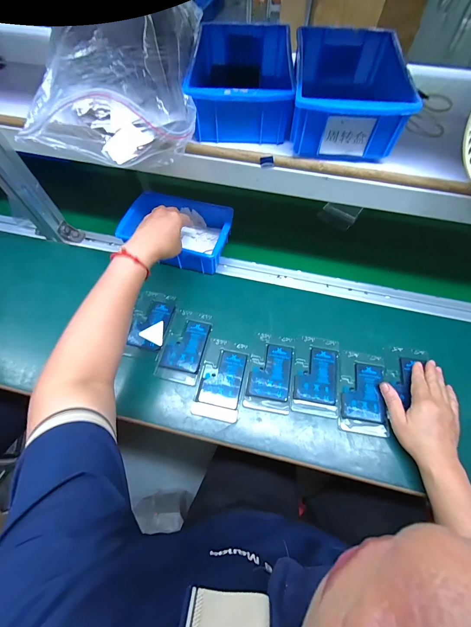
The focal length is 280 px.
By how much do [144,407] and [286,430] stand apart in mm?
226

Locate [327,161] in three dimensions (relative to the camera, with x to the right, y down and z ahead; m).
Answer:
(0.118, -0.196, 0.355)

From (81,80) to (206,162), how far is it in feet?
0.607

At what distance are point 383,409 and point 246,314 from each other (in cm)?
26.9

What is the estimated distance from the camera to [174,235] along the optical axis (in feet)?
1.387

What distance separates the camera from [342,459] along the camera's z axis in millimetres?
404

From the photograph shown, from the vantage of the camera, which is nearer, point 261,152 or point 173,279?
point 261,152

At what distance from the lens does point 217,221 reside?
577 mm

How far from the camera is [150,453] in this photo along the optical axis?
952 millimetres

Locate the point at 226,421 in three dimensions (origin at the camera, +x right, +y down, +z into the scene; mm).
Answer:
(-14, 167, 424)

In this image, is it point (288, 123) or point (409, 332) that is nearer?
point (288, 123)

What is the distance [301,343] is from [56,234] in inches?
20.73

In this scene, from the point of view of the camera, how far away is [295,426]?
42.3 centimetres

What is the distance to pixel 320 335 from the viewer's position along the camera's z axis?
0.481m

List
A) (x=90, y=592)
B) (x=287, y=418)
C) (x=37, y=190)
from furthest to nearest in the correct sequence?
(x=37, y=190) → (x=287, y=418) → (x=90, y=592)

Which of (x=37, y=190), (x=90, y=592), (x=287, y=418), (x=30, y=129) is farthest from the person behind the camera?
(x=37, y=190)

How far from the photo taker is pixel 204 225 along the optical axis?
1.933ft

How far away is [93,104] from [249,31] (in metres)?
0.254

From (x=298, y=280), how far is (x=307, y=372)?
18.8cm

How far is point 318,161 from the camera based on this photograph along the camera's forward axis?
1.170 ft

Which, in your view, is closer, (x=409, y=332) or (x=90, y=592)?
(x=90, y=592)

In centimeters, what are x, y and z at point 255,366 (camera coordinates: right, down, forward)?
(3.3, 8.8, 46.1)

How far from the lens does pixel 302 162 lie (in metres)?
0.362
